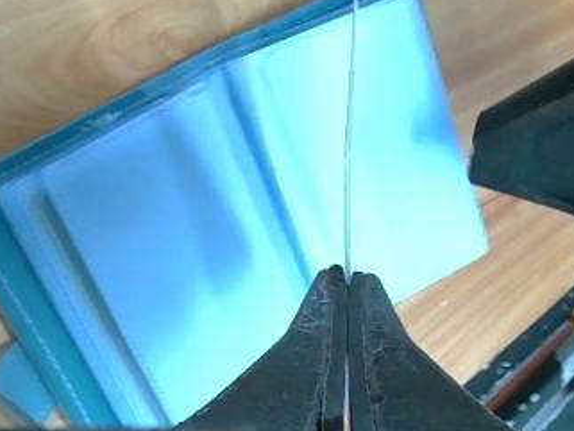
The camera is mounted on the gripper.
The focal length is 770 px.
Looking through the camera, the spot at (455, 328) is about three hundred thirteen millimetres away.
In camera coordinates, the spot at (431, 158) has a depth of two hundred forty-seven millimetres.
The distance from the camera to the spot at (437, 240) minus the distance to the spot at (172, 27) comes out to thirty-eight millimetres.
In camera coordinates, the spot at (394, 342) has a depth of one hundred five millimetres.
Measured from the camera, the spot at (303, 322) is one hundred fourteen millimetres away.
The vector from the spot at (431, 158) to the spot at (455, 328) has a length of ninety-four millimetres.
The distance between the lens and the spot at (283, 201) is two hundred thirty-five millimetres.
